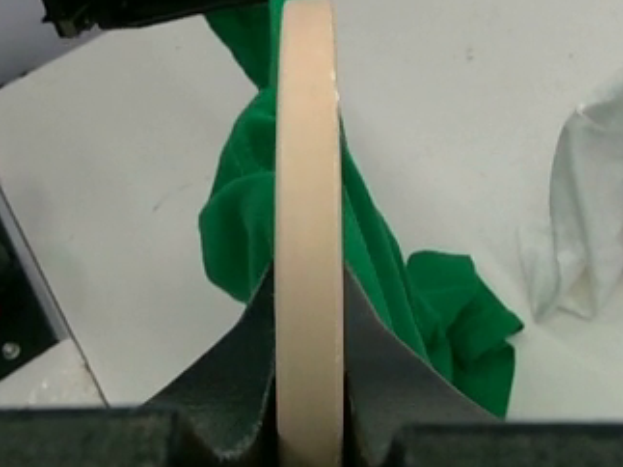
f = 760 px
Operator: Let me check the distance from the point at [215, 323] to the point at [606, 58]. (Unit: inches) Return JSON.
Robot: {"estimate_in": 17.8}
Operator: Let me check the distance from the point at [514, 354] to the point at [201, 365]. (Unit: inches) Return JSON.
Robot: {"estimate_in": 20.0}
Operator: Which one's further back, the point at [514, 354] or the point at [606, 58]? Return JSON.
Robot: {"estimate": "point at [606, 58]"}
